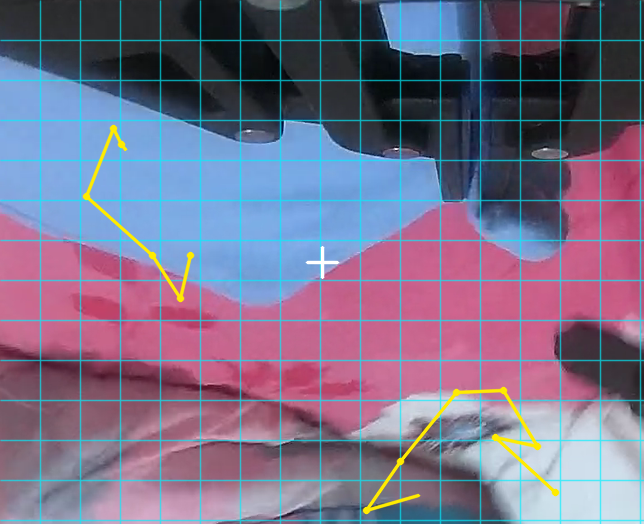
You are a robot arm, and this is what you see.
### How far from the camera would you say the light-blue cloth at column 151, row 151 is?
261 millimeters.

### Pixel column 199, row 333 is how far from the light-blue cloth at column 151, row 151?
239 millimeters.

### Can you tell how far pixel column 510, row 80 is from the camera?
92 millimeters.

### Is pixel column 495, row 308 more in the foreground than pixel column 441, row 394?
Yes.

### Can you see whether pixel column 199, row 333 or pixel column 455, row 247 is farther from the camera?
Pixel column 199, row 333.

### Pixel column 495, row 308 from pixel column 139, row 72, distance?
306 millimeters.

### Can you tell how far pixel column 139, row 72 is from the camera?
80 millimeters.

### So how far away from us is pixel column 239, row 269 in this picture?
330 millimeters.

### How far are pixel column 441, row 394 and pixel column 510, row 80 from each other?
469 millimeters.

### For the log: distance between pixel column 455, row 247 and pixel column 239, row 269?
104 millimeters.

